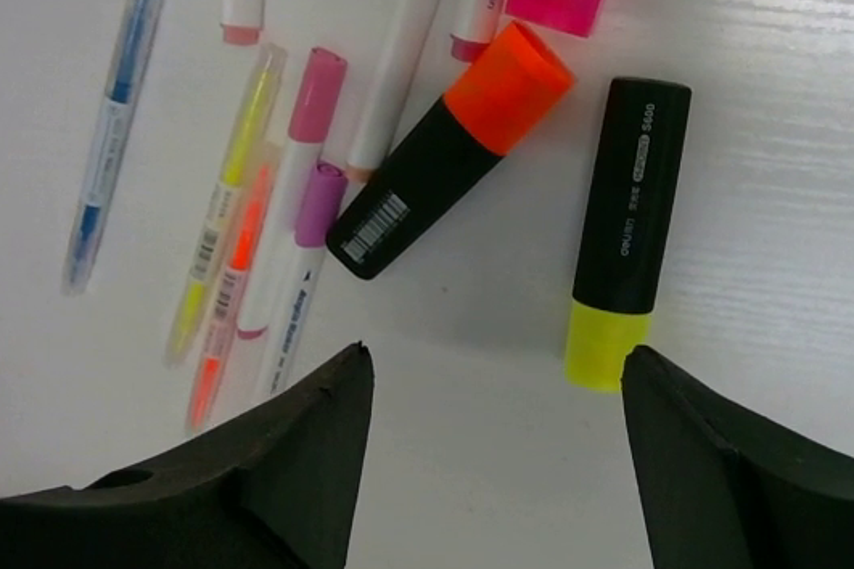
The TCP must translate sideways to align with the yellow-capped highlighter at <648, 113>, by 44 millimeters to the right.
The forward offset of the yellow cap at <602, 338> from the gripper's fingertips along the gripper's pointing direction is 39 millimeters.
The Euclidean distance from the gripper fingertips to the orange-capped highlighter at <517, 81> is 84 millimeters.
